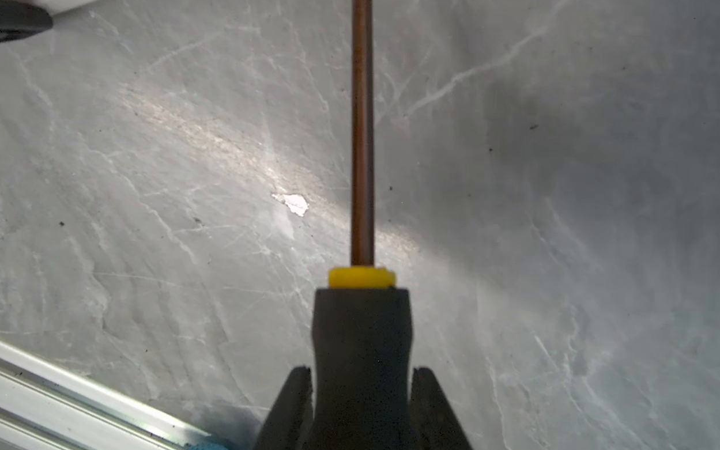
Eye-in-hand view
Input: How far is the spot at (49, 410) from where the picture was taken? Measure in millimeters. Return JSON.
Output: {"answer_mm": 204}
Input: From where the camera stands, is the spot at (677, 289) or the spot at (614, 21) closer? Return JSON.
Output: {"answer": "spot at (614, 21)"}
Input: What distance is there between the spot at (614, 21) and the spot at (49, 410)? Measure in millimeters. Return JSON.
Output: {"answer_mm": 286}
Input: Relative to the camera, is the spot at (38, 294) nearer than the spot at (566, 217)? Return JSON.
Output: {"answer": false}
Input: Looking at this photo, what's the depth of the spot at (396, 174)? Measure in millimeters. Return JSON.
Output: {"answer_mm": 139}
Input: Give me the range from the camera to the spot at (613, 136). Measure in millimeters. Return JSON.
Output: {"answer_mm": 128}
Input: how far the spot at (396, 174) from the spot at (677, 289)
Measure in millimeters. Return JSON.
Output: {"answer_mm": 113}
